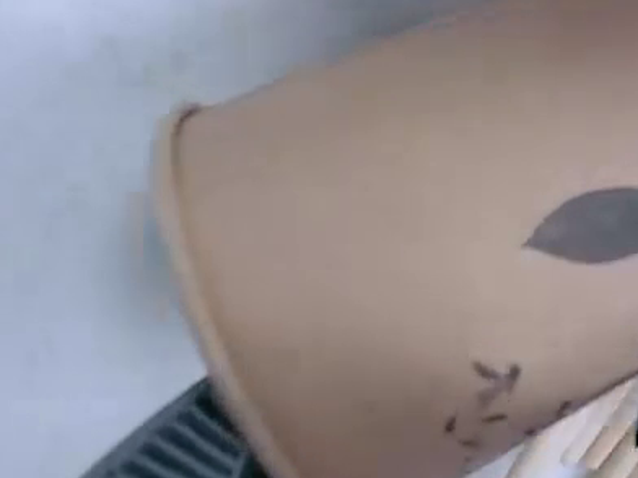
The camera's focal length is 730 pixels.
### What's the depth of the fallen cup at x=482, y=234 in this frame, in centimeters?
8.9 centimeters.

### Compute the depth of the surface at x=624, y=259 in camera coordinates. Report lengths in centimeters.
9.0 centimeters.

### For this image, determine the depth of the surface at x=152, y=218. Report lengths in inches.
6.4 inches.

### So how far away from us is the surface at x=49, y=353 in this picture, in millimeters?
177 millimeters.

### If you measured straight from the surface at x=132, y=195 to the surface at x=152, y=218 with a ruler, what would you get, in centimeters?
0.6 centimeters.

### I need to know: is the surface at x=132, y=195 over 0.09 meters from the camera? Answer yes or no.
Yes.

